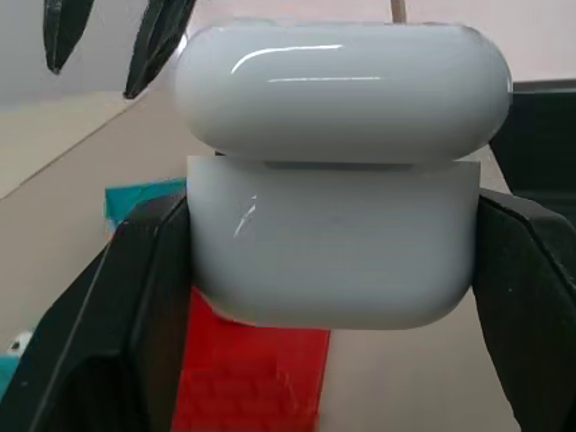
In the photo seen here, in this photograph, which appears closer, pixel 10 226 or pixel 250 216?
pixel 250 216

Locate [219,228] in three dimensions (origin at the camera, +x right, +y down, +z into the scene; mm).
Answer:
(-11, 2, 87)

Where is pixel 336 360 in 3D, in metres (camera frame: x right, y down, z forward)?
(0.018, 0.054, 0.203)

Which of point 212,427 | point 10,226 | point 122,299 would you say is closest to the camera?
point 122,299

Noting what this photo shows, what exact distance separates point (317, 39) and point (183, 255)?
40mm

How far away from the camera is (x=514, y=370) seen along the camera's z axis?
0.252 ft

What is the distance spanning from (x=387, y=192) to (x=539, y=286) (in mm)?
26

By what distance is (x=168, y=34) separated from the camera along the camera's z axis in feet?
0.76

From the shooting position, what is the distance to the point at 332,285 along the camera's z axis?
8.6 cm

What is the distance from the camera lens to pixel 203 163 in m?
0.09

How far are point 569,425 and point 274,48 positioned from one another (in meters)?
0.06

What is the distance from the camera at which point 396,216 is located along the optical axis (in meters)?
0.08

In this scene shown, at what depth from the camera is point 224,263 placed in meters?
0.09

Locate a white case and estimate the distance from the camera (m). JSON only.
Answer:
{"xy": [343, 183], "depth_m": 0.084}

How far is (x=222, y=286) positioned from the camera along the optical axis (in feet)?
0.29

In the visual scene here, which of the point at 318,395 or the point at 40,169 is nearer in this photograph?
the point at 318,395

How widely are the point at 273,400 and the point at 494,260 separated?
0.342 feet

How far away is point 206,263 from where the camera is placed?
8.9cm
